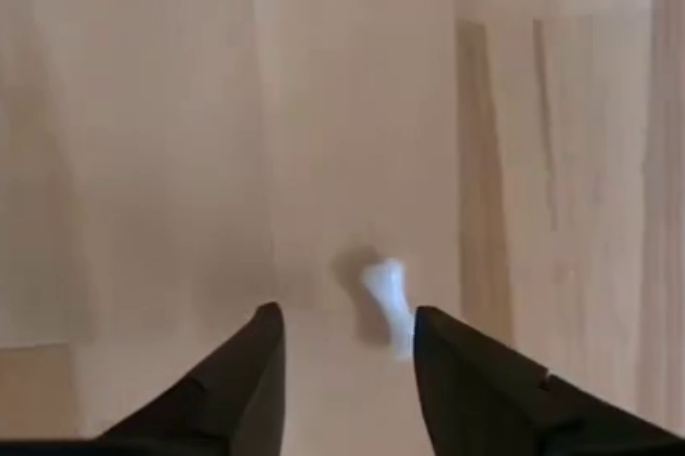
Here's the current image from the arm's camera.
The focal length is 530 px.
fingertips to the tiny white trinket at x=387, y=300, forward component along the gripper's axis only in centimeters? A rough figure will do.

approx. 2 cm

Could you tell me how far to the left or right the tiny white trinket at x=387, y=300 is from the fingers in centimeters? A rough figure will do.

right: 1 cm

